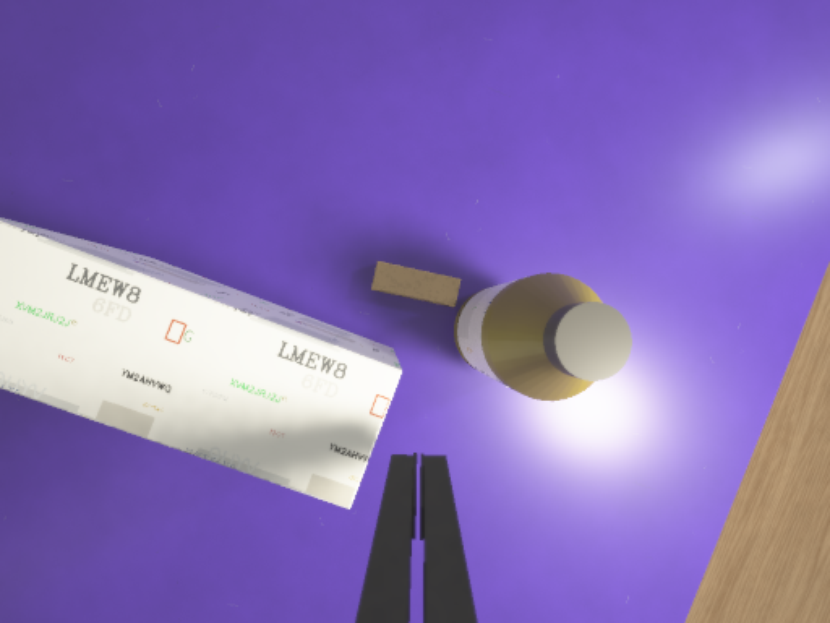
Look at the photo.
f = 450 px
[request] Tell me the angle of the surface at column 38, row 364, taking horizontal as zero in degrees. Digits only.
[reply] 0
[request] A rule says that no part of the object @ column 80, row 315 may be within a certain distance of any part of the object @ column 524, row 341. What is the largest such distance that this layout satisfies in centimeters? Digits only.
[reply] 4.3
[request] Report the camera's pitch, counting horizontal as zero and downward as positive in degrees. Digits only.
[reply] 86
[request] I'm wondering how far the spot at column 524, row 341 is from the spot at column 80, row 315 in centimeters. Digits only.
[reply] 17.2
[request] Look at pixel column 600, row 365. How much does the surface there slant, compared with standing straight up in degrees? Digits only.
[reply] 90
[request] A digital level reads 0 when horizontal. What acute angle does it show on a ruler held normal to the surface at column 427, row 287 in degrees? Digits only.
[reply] 90
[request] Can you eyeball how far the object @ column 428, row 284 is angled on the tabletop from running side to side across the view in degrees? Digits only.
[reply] 12
